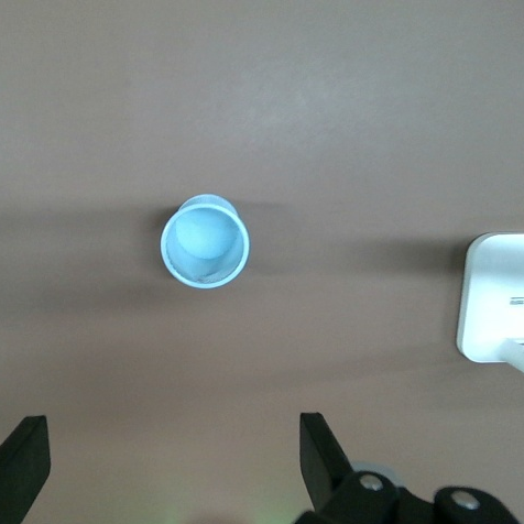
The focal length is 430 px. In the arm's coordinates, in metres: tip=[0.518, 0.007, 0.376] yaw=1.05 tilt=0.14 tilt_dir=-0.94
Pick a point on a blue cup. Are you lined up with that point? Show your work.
Blue cup: pixel (204, 237)
Where the gripper would land: (208, 240)
Error right in the picture ~ -0.006 m
Error up in the picture ~ 0.004 m
Picture right, in the arm's axes = (cos(yaw), sin(yaw)) = (cos(1.05), sin(1.05)) = (0.498, 0.867)
Picture up, in the arm's axes = (-sin(yaw), cos(yaw)) = (-0.867, 0.498)
Move = error right * picture right + error up * picture up = -0.006 * (0.498, 0.867) + 0.004 * (-0.867, 0.498) = (-0.006, -0.003) m
New position = tip + move = (0.518, 0.007) + (-0.006, -0.003) = (0.512, 0.004) m
Distance to move = sqrt((-0.006)**2 + (-0.003)**2) = 0.007 m
Lined up (within 0.02 m)? 0.007 < 0.02, so yes
